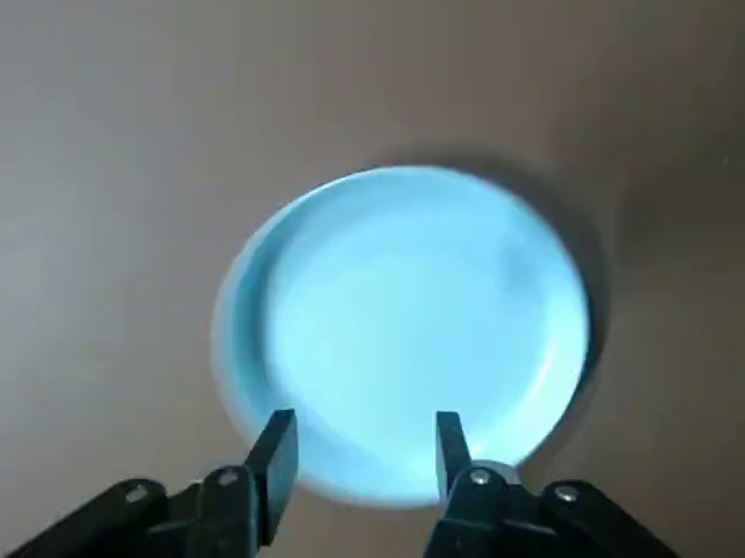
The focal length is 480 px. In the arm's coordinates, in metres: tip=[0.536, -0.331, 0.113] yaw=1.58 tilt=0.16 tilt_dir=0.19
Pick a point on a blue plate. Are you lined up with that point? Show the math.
Blue plate: at (408, 293)
Going straight down, the gripper lands at: (373, 313)
Gap right in the picture ≈ 0.018 m
Gap up in the picture ≈ 0.011 m
Picture right, in the arm's axes = (cos(yaw), sin(yaw)) = (cos(1.58), sin(1.58)) = (-0.009, 1.000)
Picture up, in the arm's axes = (-sin(yaw), cos(yaw)) = (-1.000, -0.009)
Move = gap right × picture right + gap up × picture up = 0.018 × (-0.009, 1.000) + 0.011 × (-1.000, -0.009) = (-0.011, 0.018) m
Goal = tip + move = (0.536, -0.331) + (-0.011, 0.018) = (0.525, -0.313) m
Distance to move = √((-0.011)² + 0.018²) = 0.021 m
Lined up (within 0.02 m)? 0.021 ≥ 0.02, so no
